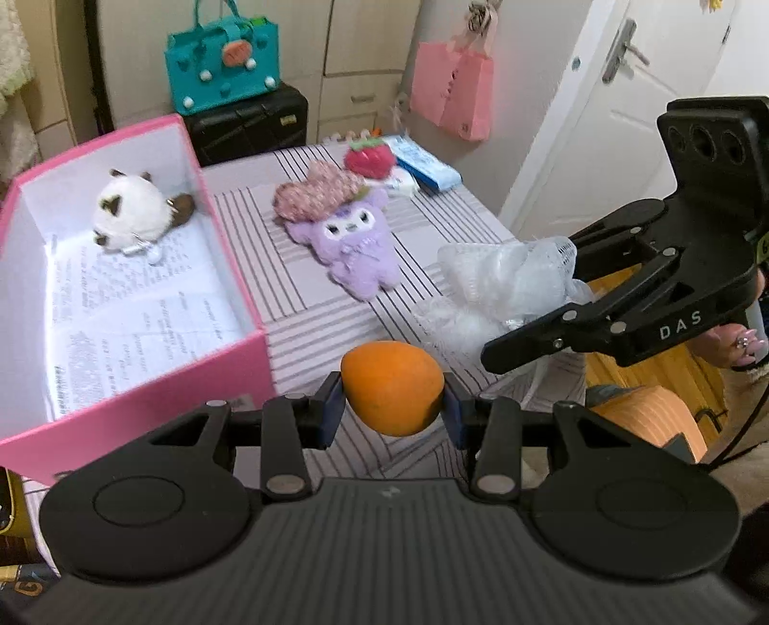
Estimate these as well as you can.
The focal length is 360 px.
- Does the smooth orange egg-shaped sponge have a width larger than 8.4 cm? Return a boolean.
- False
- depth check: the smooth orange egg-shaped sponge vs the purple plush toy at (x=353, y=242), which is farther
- The purple plush toy
